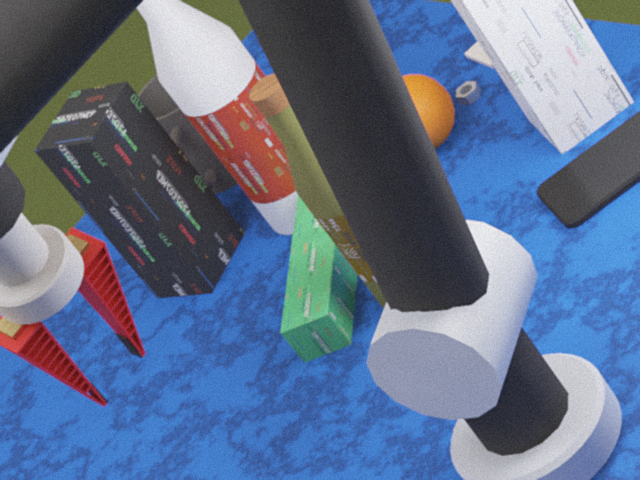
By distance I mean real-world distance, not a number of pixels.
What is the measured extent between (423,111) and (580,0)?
144.7cm

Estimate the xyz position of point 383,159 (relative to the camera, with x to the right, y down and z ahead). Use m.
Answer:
(0.039, -0.050, 1.347)

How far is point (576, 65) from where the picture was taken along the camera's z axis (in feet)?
5.800

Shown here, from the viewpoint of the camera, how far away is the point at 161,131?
1904 mm

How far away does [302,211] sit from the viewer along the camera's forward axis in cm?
187.9

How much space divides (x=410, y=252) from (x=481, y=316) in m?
0.076

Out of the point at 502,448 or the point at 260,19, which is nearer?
the point at 260,19

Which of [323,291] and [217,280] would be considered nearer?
[323,291]

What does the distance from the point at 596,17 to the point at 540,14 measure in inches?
58.84

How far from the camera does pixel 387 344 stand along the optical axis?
144.6 centimetres

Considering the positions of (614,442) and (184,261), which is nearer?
(614,442)

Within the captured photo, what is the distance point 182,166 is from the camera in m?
1.921

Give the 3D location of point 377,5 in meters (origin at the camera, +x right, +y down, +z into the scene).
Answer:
(0.057, -0.232, 2.146)

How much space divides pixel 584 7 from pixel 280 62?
1998 millimetres

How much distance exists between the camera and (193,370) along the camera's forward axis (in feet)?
6.131

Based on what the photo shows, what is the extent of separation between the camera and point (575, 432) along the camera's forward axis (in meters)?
1.503

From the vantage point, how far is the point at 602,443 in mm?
1509
